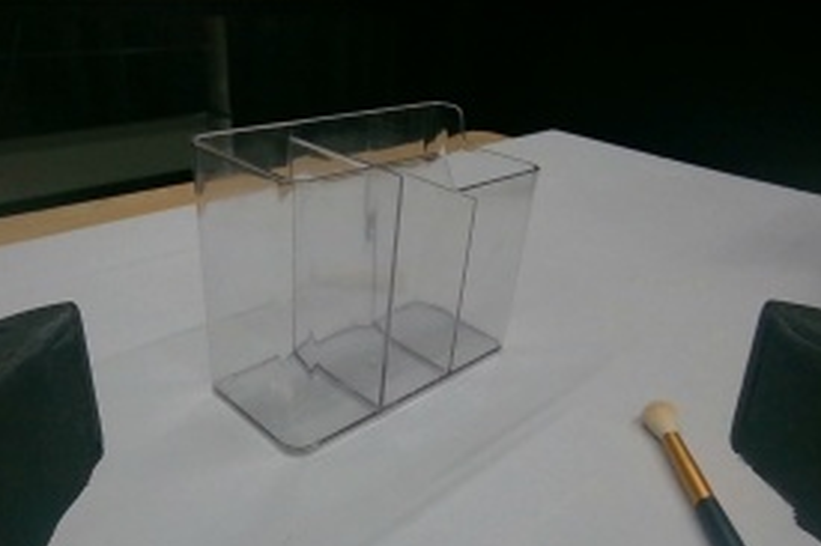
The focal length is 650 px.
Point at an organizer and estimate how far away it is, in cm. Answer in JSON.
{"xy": [362, 216], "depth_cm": 20.4}
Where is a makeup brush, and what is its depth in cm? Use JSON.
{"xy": [658, 416], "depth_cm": 25.5}
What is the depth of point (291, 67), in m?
2.47
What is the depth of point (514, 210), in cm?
26.2
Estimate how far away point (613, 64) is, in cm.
109.5
